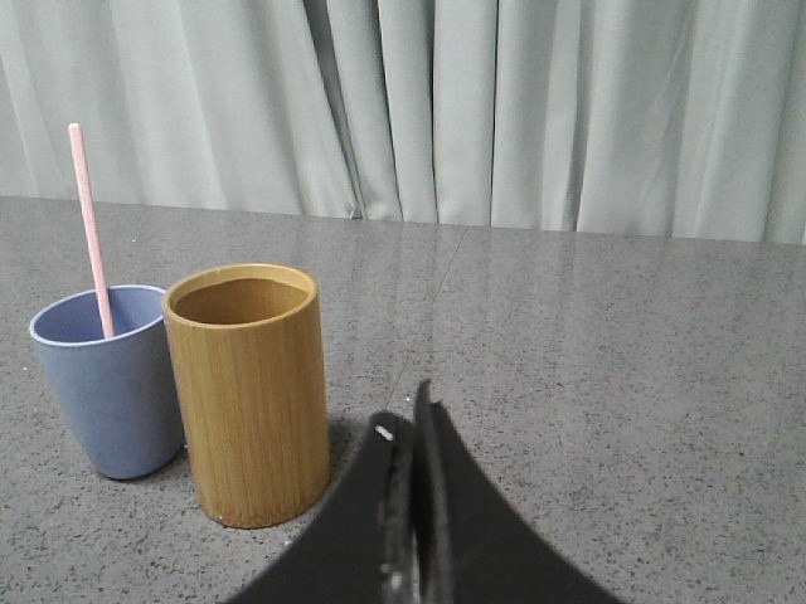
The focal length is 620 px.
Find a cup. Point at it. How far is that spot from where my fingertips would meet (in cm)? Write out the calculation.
Where the fingertips would meet: at (415, 457), depth ≈ 11.7 cm
Cup: at (113, 383), depth ≈ 35.1 cm
Ahead = object depth − fingertip depth = 35.1 − 11.7 = 23.4 cm
Right of the fingertips ≈ -16.3 cm
Down from the fingertips ≈ 2.2 cm
Distance = √(ahead² + right² + down²) = √(23.4² + (-16.3)² + 2.2²) = 28.6 cm
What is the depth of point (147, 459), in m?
0.387
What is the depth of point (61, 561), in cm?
33.4
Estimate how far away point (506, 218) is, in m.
0.808
